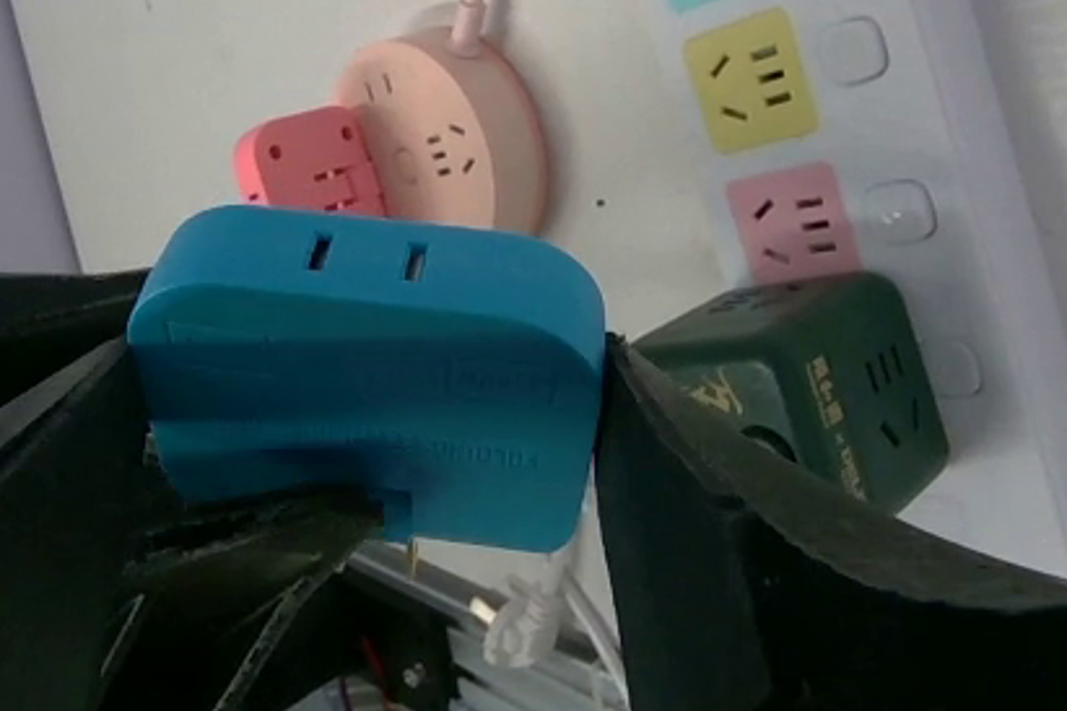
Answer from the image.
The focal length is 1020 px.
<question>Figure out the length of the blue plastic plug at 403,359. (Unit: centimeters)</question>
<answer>Best guess, 6.2 centimeters.</answer>
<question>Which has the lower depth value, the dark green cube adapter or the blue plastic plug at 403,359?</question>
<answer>The blue plastic plug is nearer.</answer>
